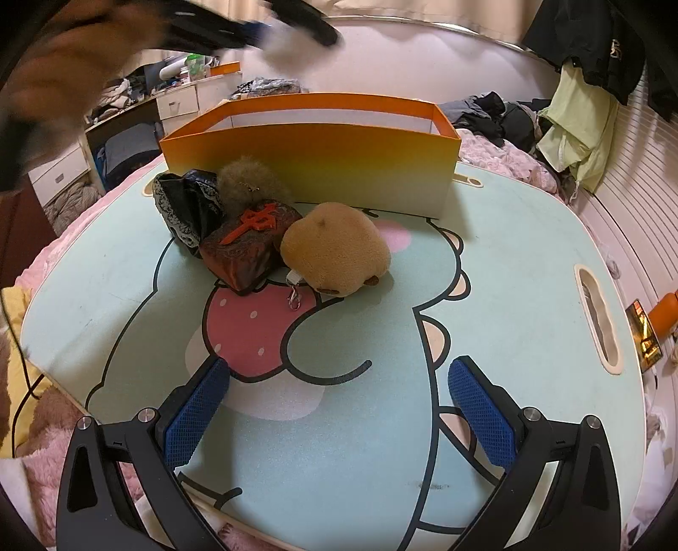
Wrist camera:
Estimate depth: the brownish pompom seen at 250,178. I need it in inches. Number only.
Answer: 5.5
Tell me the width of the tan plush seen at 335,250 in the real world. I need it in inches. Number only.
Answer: 1.9
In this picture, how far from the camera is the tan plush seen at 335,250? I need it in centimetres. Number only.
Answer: 11.8
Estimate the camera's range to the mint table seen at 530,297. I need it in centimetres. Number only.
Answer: 13.4
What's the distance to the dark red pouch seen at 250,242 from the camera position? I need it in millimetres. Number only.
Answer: 125
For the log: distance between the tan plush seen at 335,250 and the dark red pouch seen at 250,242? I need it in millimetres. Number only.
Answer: 44
